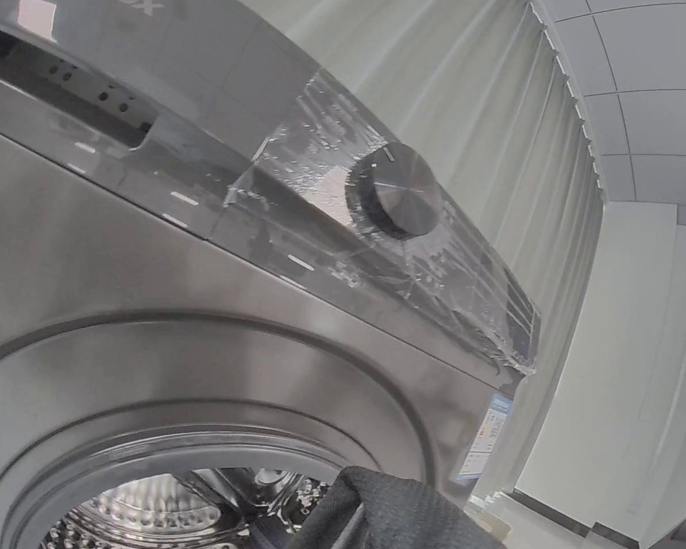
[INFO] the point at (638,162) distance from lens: 1.64 metres
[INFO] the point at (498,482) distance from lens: 1.58 metres
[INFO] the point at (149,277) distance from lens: 0.13 metres
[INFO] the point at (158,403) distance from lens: 0.15 metres
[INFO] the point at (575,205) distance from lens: 1.66 metres
